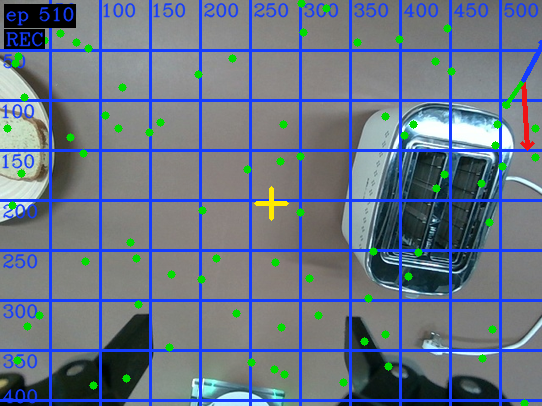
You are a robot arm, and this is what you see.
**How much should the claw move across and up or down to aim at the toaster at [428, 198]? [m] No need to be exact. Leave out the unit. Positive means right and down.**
0.22, -0.04

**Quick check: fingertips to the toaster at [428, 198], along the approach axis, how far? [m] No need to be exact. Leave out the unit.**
0.27

